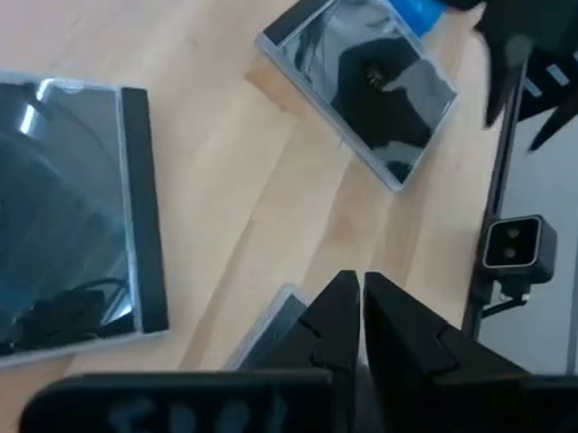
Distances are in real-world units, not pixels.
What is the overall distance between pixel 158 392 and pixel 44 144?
19.9 centimetres

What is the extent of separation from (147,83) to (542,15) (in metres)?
0.215

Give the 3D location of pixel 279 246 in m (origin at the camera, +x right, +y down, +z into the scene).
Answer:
(-0.005, 0.018, 0.245)

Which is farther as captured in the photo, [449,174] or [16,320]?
[449,174]

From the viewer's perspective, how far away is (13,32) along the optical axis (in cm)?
20.3

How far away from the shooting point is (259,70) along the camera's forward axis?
26.4 centimetres

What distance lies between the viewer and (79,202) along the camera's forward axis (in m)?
0.201

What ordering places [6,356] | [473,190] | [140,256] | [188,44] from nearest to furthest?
[6,356] → [140,256] → [188,44] → [473,190]

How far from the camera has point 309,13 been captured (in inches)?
11.52

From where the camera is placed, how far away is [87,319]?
0.192m

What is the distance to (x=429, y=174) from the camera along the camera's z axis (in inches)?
12.59

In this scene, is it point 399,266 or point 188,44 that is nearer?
point 188,44

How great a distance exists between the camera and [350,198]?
27.7cm

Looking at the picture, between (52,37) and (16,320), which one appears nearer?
(16,320)

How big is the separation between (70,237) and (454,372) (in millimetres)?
188

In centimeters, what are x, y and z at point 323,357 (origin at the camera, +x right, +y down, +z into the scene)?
(0.5, 2.2, 6.1)

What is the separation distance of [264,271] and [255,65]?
0.435 feet

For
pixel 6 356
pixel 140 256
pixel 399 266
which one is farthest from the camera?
pixel 399 266

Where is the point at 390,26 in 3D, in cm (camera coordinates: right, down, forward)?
(8.6, -16.0, 33.2)

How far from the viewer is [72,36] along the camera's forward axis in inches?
8.47

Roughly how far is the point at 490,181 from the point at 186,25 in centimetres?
28.3

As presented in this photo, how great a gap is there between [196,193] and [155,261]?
43 mm

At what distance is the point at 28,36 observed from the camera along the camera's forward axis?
0.674 ft
